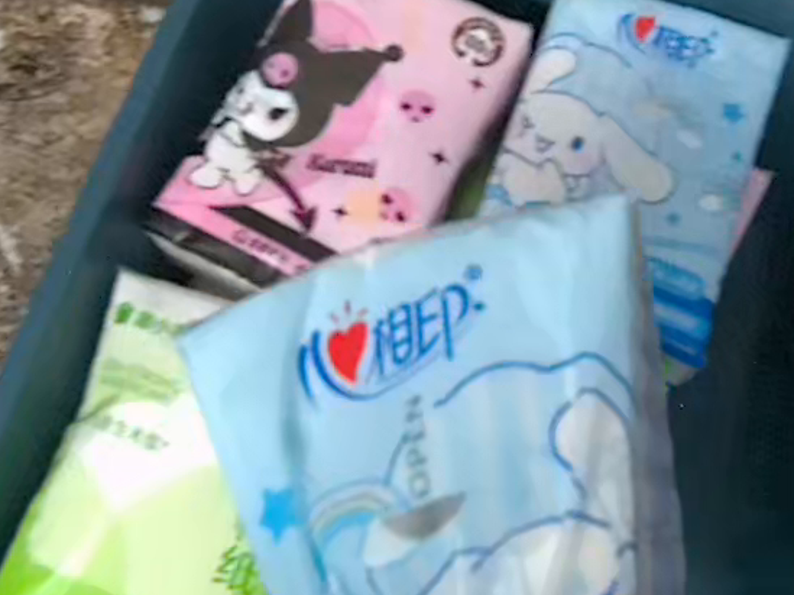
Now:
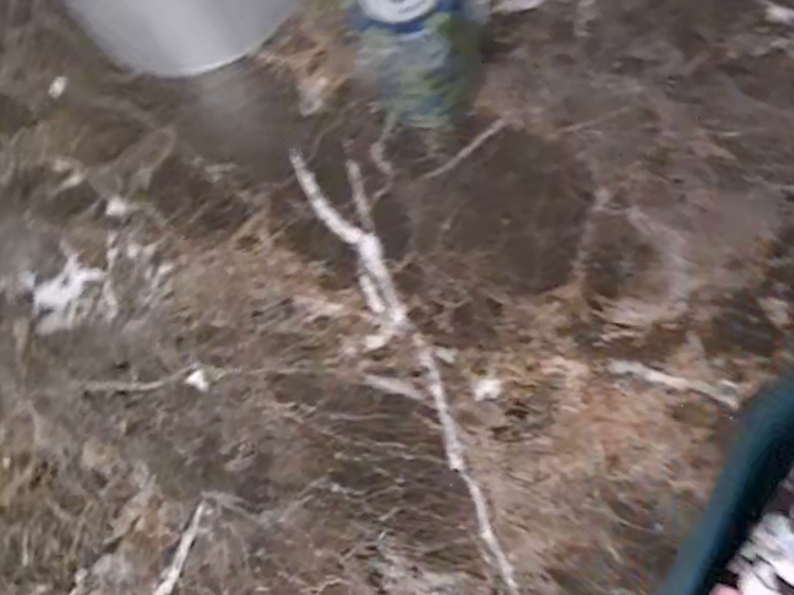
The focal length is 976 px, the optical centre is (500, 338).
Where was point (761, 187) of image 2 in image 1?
out of view
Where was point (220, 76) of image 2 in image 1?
out of view
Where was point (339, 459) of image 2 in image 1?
out of view
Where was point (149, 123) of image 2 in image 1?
out of view
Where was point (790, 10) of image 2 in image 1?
out of view
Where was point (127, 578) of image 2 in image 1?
out of view
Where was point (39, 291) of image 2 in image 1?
out of view
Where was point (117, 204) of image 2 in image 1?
out of view
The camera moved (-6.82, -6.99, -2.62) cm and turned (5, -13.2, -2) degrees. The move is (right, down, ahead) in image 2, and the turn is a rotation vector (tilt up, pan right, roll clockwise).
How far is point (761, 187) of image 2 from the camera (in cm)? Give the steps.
In image 1: out of view, so can't triangulate
Depth by eye ≈ 33.1 cm
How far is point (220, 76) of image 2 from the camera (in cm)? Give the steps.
In image 1: out of view, so can't triangulate
Depth by eye ≈ 37.5 cm
